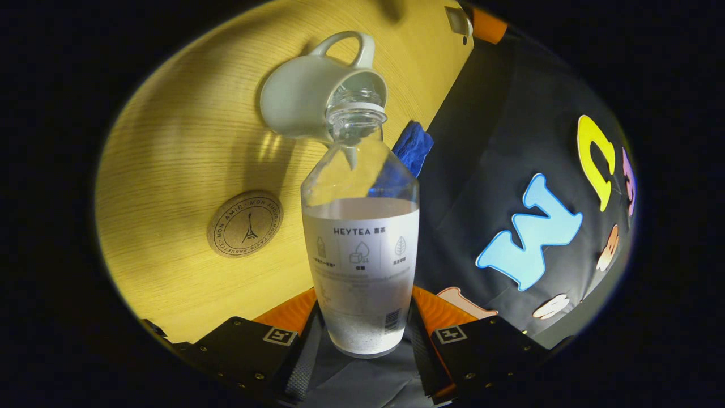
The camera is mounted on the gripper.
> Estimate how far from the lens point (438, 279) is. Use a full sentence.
The camera is separated from point (438, 279) by 48.5 cm.
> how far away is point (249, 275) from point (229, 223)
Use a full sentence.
A straight line from point (229, 223) to point (249, 275) would be 17.2 cm long.
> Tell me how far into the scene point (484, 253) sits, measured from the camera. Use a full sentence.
The camera sees point (484, 253) at a depth of 40.7 cm.
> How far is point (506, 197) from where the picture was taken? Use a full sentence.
Looking through the camera, point (506, 197) is about 35.6 cm away.
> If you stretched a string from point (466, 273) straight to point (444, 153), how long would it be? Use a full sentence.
As the crow flies, point (466, 273) to point (444, 153) is 39.3 cm.
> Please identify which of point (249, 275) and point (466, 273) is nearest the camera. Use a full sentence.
Looking at point (249, 275) and point (466, 273), what sits nearer the lens is point (249, 275).
